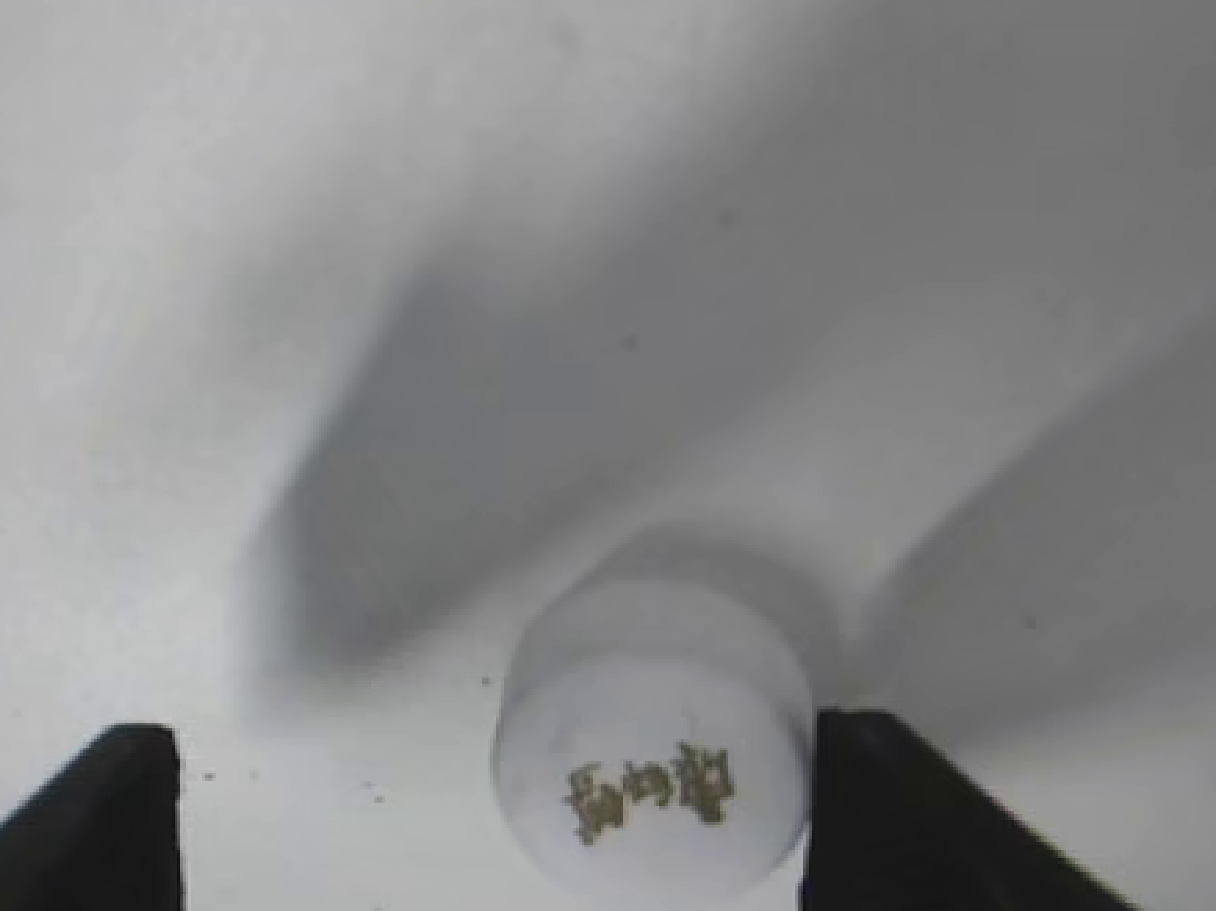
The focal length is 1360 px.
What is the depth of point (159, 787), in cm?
11.2
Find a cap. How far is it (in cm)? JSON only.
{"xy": [657, 751], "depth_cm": 10.4}
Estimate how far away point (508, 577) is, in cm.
11.2
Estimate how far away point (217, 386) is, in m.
0.109
